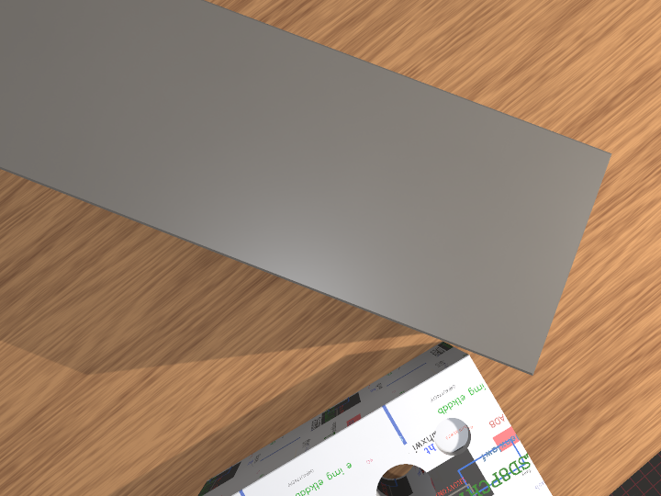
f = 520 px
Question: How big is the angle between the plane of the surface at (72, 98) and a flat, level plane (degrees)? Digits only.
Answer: 0

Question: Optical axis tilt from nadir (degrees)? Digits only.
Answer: 4

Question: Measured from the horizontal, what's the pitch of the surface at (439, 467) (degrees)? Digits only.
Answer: 0

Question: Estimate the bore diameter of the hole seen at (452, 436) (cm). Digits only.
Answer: 2.1

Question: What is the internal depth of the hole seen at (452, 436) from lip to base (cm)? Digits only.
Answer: 0.6

